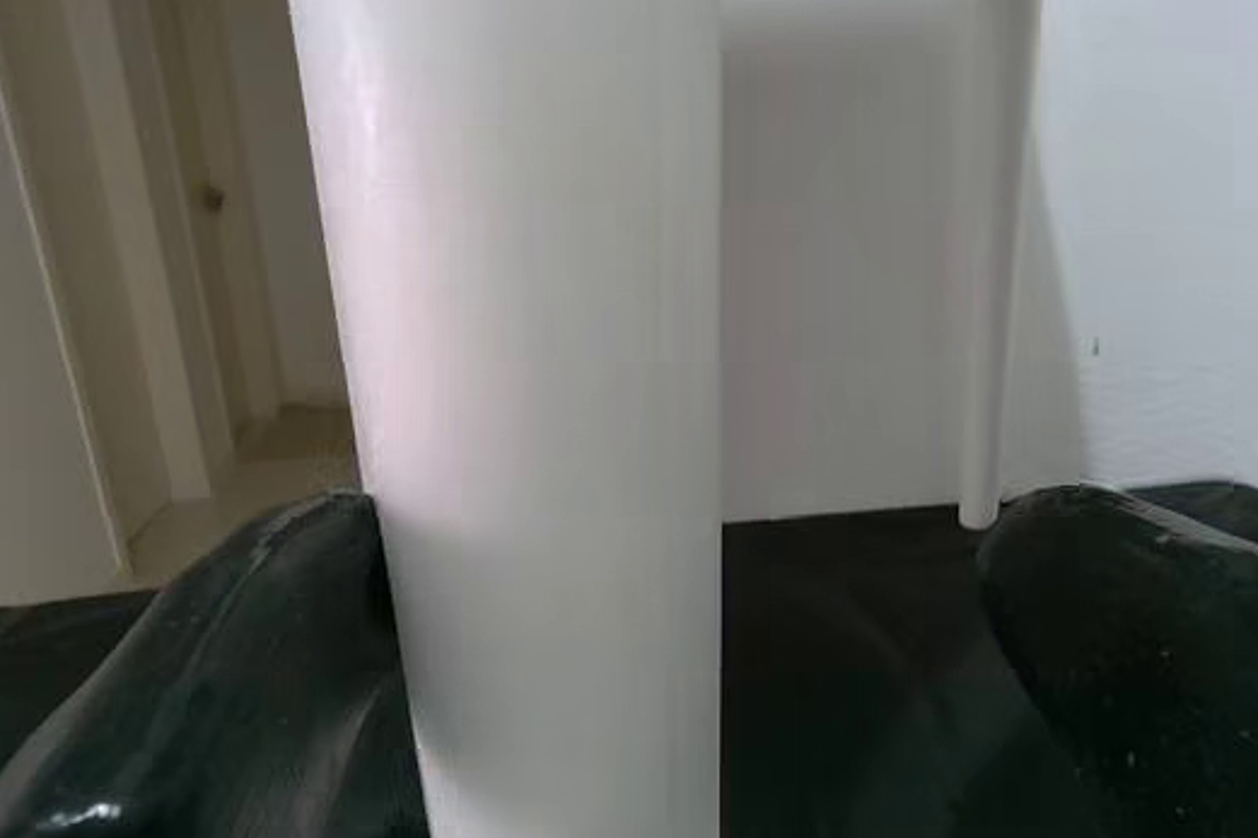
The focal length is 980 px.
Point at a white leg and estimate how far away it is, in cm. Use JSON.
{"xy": [510, 54], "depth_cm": 7.5}
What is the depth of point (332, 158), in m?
0.085
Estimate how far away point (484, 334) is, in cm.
8.2
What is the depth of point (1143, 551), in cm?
7.7
